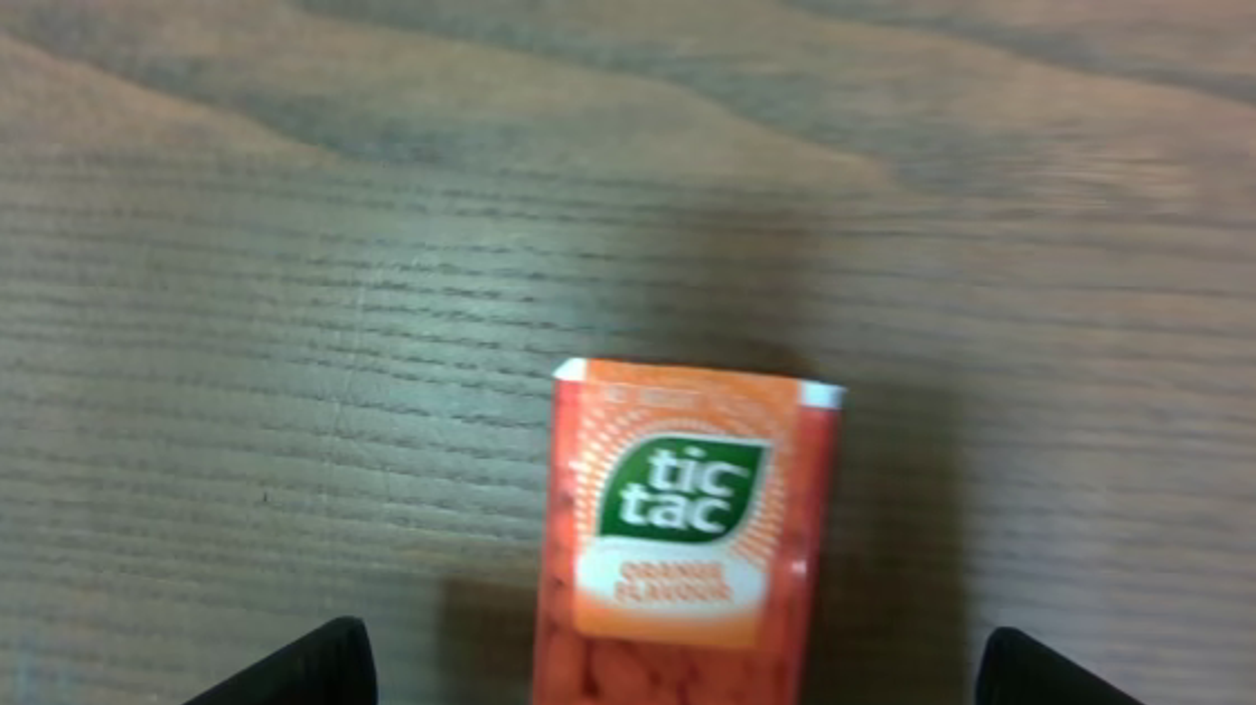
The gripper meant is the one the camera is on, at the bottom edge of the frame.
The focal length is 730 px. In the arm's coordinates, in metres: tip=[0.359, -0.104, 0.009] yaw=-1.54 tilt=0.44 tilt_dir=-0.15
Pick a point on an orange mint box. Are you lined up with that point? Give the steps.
Orange mint box: at (692, 448)
Spot straight below the gripper: (662, 673)
Gap right in the picture ≈ 0.004 m
Gap up in the picture ≈ 0.031 m
Picture right, in the arm's axes = (cos(yaw), sin(yaw)) = (cos(-1.54), sin(-1.54)) = (0.031, -1.000)
Picture up, in the arm's axes = (-sin(yaw), cos(yaw)) = (1.000, 0.031)
Move = gap right * picture right + gap up * picture up = 0.004 * (0.031, -1.000) + 0.031 * (1.000, 0.031) = (0.031, -0.003) m
Target = tip + move = (0.359, -0.104) + (0.031, -0.003) = (0.390, -0.107) m
Length of the move = sqrt(0.031^2 + (-0.003)^2) = 0.031 m
Lined up (within 0.02 m)? 0.031 >= 0.02, so no
